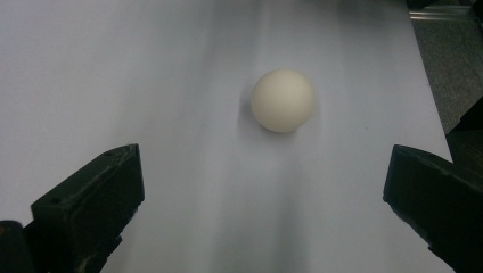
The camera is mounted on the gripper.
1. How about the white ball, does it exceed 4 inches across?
No.
